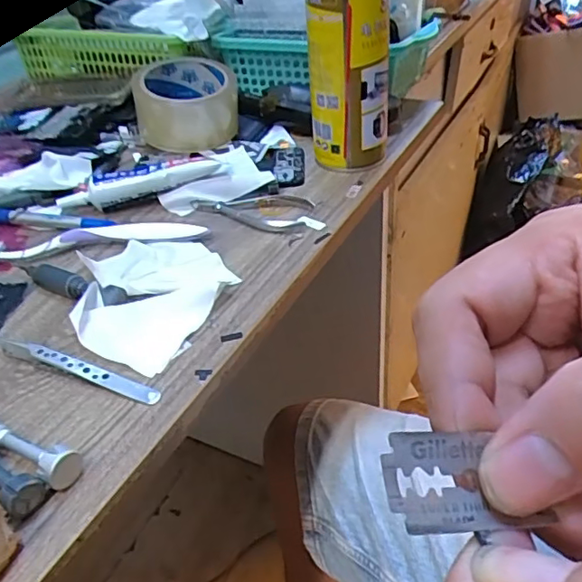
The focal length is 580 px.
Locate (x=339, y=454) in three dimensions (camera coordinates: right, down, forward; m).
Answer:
(0.042, 0.141, 0.501)

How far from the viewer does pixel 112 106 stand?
24.78 inches

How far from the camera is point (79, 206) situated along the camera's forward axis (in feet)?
1.584

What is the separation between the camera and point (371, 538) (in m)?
0.457

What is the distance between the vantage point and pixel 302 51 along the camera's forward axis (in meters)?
0.612

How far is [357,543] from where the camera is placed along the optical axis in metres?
0.467

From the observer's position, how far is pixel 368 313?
1033 mm

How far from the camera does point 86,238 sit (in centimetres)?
43.6

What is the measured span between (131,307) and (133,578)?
791 millimetres

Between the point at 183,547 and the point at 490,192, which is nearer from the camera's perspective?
the point at 183,547

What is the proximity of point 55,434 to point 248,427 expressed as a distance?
0.850m

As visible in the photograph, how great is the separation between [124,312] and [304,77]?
0.378 meters

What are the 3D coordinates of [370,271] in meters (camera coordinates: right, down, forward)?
(0.131, -0.032, 0.949)

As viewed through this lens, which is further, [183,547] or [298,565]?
[183,547]

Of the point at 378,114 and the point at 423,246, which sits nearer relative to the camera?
the point at 378,114

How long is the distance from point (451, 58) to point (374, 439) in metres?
0.692

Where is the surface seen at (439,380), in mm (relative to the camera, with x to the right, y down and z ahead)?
(37, 22, 146)

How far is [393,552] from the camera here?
17.48 inches

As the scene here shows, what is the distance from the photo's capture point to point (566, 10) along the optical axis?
1.451 meters

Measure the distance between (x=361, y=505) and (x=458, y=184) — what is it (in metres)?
1.067

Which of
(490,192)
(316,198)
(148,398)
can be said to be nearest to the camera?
(148,398)

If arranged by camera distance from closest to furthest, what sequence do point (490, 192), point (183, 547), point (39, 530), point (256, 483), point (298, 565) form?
point (39, 530), point (298, 565), point (183, 547), point (256, 483), point (490, 192)

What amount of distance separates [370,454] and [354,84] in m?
0.302
